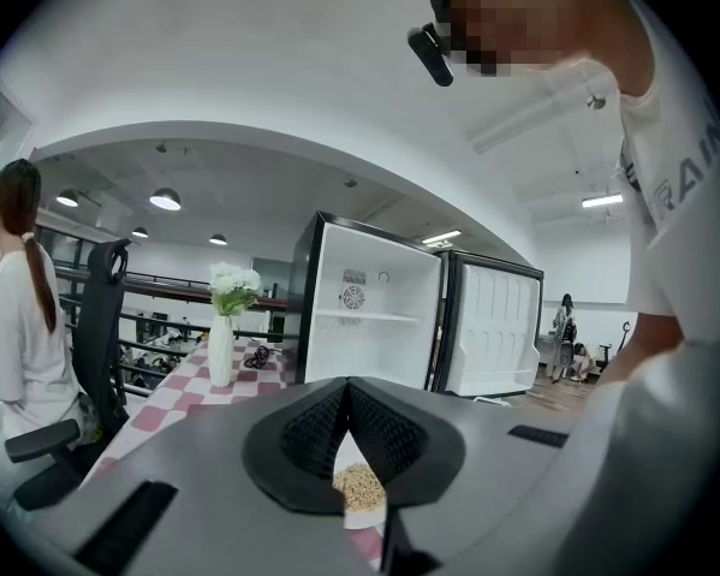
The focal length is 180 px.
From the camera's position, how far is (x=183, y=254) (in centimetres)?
402.3

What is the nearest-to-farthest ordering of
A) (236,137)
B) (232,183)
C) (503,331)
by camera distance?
(503,331)
(236,137)
(232,183)

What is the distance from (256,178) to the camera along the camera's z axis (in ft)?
8.429

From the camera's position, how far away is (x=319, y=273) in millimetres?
364

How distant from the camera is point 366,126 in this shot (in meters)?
1.343

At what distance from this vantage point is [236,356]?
623 millimetres

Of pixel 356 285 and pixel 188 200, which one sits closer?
pixel 356 285

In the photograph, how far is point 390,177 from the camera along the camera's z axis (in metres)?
1.502

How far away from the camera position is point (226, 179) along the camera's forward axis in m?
2.471

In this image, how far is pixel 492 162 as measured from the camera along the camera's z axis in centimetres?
235.1

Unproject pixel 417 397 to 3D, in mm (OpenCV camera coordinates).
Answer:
(28, 52, 78)

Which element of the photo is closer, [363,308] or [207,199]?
[363,308]

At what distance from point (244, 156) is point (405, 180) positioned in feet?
7.843

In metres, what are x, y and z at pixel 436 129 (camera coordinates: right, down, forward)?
(1.006, -2.011, 1.803)

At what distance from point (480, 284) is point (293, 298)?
0.545 meters

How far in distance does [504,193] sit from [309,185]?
346.3 cm

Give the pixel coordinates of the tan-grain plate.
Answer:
(358, 485)

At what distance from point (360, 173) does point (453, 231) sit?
132.36 inches
